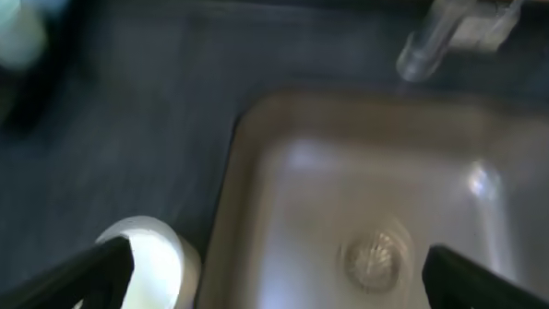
1. Please tell me whether the surface at (387, 65) or the surface at (92, 224) is farther from the camera.
the surface at (387, 65)
2. Please tell me whether the surface at (112, 68) or the surface at (459, 268) is farther from the camera.
the surface at (112, 68)
3. Please tell me whether the surface at (378, 19) or the surface at (492, 13) is farther from the camera.
the surface at (378, 19)
4. Tell me the distance between the surface at (492, 13) and the surface at (387, 65).
0.125m
5. Is the surface at (232, 54) less than 0.3m away from where the picture was taken? True or false?
false
6. How much is the distance from the surface at (112, 68) to the surface at (232, 54)?
0.159m
